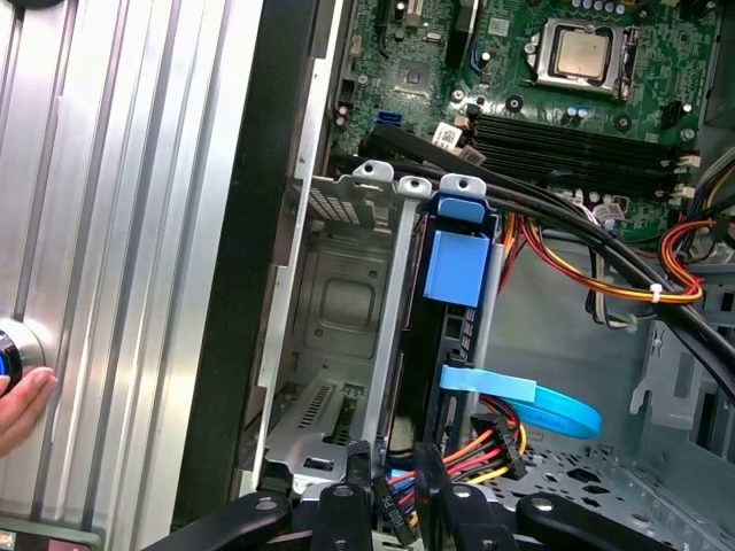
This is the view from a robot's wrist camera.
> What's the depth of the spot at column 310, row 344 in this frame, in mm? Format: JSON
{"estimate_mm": 328}
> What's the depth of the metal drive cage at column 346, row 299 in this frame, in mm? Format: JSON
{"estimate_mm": 329}
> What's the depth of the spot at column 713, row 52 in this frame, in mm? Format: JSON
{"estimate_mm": 307}
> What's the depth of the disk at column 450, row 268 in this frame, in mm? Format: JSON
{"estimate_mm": 171}
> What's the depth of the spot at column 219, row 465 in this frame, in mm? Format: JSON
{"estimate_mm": 158}
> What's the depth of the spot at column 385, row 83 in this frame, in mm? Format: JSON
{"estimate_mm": 312}
